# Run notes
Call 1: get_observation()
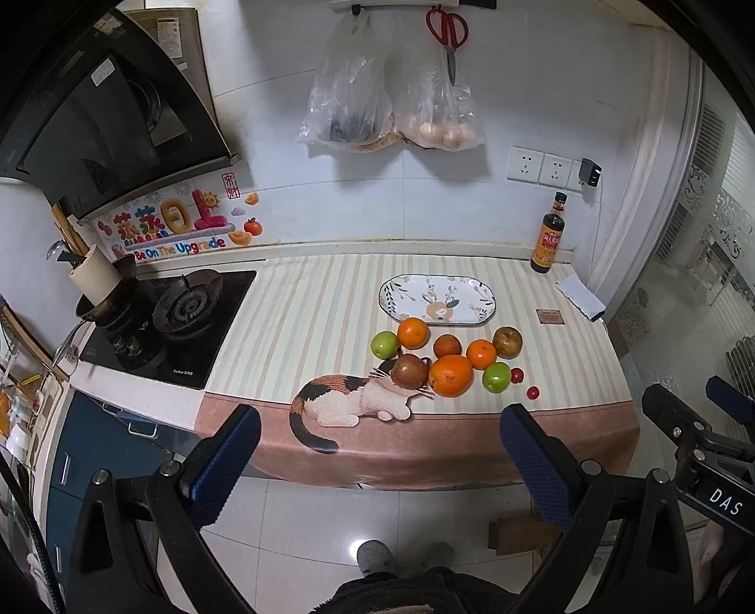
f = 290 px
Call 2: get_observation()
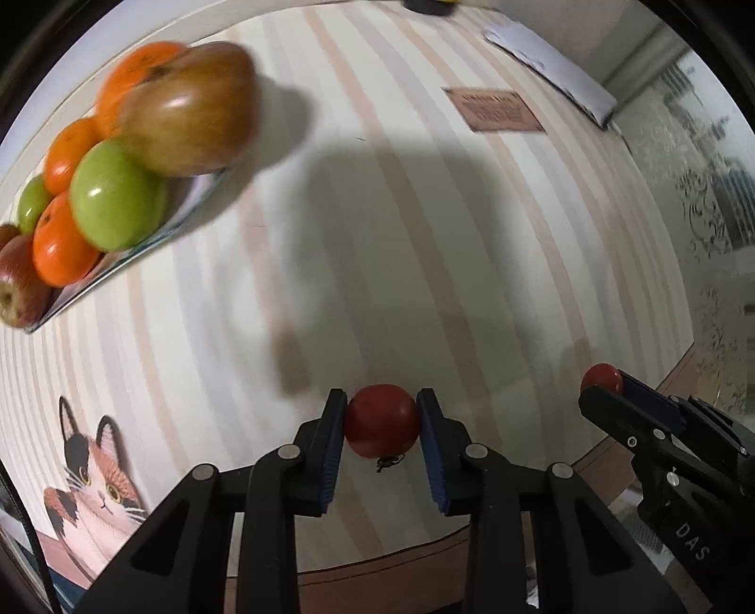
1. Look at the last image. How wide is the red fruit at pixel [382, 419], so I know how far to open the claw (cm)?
3.1 centimetres
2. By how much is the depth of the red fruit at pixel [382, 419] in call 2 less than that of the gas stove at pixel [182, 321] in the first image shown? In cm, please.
55.8 centimetres
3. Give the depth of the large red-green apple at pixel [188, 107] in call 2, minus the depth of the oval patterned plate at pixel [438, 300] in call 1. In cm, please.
-62.3 centimetres
